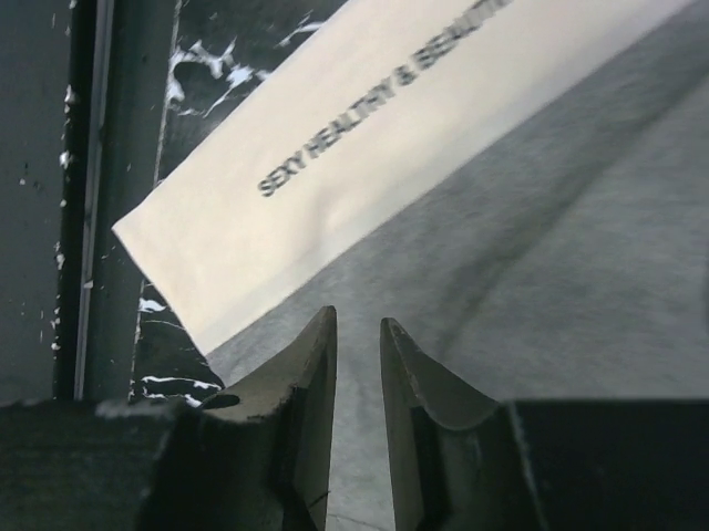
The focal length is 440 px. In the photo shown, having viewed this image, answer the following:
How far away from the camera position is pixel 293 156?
6.93 inches

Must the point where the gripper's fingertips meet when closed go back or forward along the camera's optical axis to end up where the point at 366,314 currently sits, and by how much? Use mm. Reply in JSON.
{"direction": "forward", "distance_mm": 41}

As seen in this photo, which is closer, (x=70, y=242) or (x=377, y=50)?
(x=377, y=50)

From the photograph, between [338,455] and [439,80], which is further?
[338,455]

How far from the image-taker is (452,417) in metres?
0.067

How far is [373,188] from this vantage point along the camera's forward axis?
0.174 metres

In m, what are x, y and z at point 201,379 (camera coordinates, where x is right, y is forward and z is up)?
(-0.079, 0.217, -0.055)

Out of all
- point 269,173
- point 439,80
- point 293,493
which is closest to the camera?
point 293,493

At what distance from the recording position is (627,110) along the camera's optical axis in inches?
5.91

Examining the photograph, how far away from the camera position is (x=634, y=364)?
6.92 inches

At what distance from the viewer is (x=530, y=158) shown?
16.0cm

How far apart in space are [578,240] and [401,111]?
0.084m

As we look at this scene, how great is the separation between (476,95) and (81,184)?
0.182 m

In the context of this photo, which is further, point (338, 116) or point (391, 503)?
point (391, 503)

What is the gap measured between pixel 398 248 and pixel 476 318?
0.145 ft

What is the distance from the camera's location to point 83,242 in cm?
21.8

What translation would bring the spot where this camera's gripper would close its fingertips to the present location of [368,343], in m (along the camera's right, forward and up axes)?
(0.006, 0.045, -0.013)

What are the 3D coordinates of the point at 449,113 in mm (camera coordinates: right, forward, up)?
(34, 161, 58)

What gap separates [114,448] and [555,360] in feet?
0.597

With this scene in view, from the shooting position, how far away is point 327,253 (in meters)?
0.185

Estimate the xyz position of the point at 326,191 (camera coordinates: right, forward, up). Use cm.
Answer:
(-1.3, 17.8, 3.2)

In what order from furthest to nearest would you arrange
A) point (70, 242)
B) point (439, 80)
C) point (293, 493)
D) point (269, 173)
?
point (70, 242) → point (269, 173) → point (439, 80) → point (293, 493)

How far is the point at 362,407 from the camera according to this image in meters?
0.205

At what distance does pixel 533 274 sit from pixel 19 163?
23.3 cm

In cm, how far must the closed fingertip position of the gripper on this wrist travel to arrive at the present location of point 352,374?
5.8

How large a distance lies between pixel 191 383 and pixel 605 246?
0.199 m

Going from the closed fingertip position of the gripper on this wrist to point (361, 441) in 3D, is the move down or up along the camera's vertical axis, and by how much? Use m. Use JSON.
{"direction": "down", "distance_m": 0.064}
